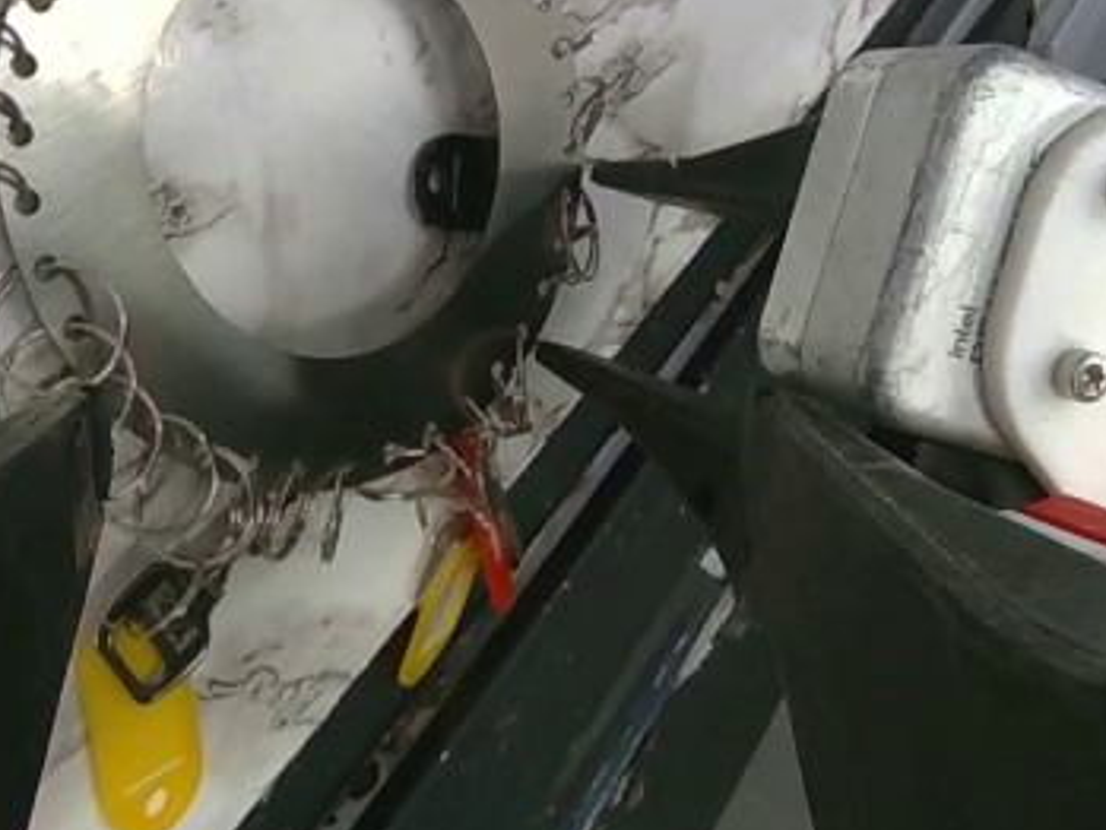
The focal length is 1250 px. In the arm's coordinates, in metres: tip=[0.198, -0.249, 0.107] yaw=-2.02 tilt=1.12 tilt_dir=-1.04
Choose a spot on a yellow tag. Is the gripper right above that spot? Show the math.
Yellow tag: pixel (442, 606)
Going straight down, the gripper lands at: (23, 359)
Gap right in the picture ≈ 0.108 m
Gap up in the picture ≈ -0.069 m
Picture right, in the arm's axes = (cos(yaw), sin(yaw)) = (cos(-2.02), sin(-2.02)) = (-0.434, -0.901)
Picture up, in the arm's axes = (-sin(yaw), cos(yaw)) = (0.901, -0.434)
Move = gap right * picture right + gap up * picture up = 0.108 * (-0.434, -0.901) + (-0.069) * (0.901, -0.434) = (-0.109, -0.067) m
New position = tip + move = (0.198, -0.249) + (-0.109, -0.067) = (0.089, -0.316) m
Length of the move = sqrt((-0.109)^2 + (-0.067)^2) = 0.128 m
Lined up (within 0.02 m)? 0.128 >= 0.02, so no
